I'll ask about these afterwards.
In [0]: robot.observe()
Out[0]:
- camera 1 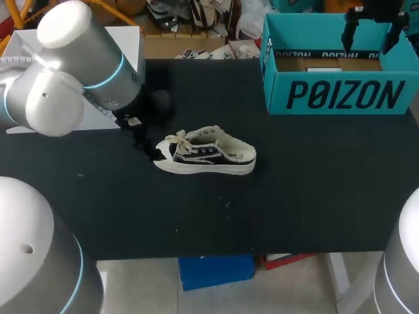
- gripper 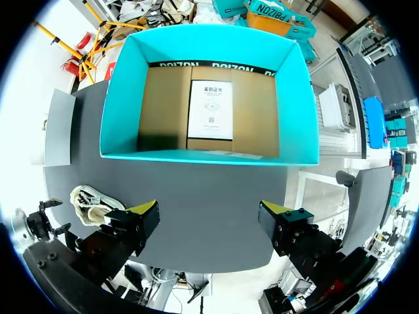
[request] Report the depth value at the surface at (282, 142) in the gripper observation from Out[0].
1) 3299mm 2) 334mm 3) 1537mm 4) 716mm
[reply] 2
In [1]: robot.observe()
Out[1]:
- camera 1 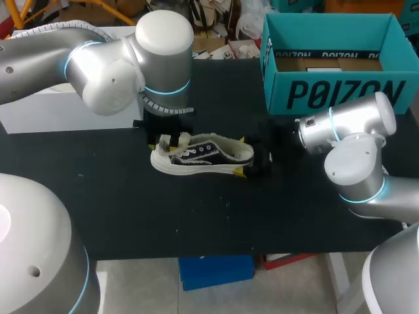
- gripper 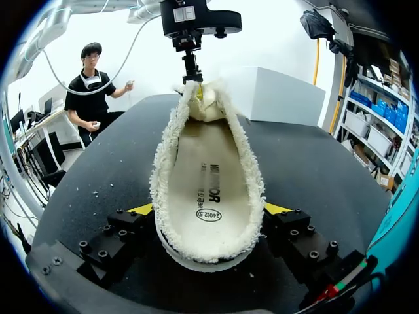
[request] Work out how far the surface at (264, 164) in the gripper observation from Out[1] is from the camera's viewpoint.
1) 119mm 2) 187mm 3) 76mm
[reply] 2
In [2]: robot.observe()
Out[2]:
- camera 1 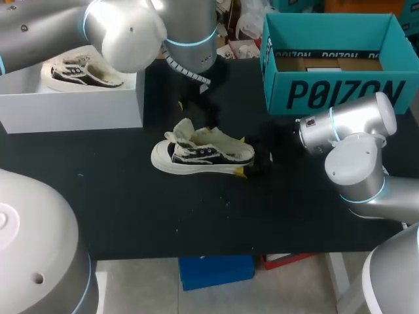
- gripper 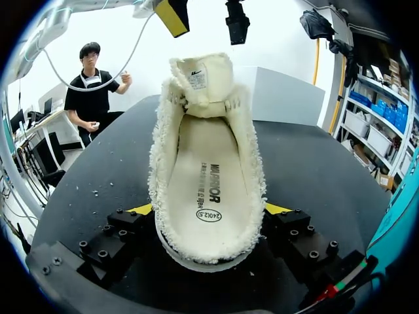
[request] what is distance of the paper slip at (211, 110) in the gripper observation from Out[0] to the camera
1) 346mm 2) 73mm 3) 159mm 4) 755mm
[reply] 1
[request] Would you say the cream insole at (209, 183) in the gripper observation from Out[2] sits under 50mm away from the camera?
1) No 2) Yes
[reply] 1
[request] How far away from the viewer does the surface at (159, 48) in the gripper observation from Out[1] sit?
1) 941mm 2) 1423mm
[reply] 1
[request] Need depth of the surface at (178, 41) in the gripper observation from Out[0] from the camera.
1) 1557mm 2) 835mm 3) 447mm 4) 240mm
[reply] 4
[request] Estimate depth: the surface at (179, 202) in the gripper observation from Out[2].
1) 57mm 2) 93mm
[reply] 2
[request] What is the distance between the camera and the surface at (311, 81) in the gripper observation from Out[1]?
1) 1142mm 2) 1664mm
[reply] 1
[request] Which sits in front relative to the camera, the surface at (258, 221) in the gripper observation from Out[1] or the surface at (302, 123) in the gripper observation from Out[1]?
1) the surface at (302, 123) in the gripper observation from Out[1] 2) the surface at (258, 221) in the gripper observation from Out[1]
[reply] 2
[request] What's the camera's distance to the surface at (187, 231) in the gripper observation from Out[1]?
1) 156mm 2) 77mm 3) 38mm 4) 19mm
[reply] 2
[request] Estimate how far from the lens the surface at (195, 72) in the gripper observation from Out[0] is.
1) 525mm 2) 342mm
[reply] 2
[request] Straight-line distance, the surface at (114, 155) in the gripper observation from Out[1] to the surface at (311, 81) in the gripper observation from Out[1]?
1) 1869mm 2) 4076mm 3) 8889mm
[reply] 1
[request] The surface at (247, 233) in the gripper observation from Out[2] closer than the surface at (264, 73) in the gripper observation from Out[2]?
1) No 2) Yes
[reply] 2
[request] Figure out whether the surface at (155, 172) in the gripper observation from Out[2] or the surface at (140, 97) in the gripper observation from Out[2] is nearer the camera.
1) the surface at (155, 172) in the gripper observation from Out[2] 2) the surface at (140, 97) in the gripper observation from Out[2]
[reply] 1
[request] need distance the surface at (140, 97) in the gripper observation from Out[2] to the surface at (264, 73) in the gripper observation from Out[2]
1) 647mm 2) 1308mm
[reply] 2
